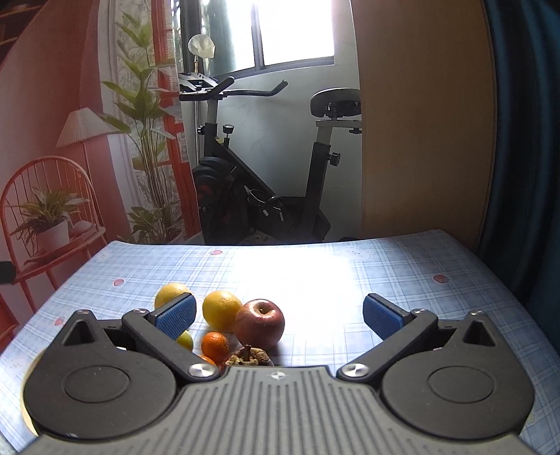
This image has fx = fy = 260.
[request] whether the point at x=303, y=95 is farther from the viewer than the point at x=441, y=299
[reply] Yes.
[request] closer one? the point at x=441, y=91 / the point at x=142, y=41
[reply] The point at x=441, y=91.
[request] What's the depth of the point at x=194, y=183 in this frame?
[reply] Approx. 130.4 centimetres.
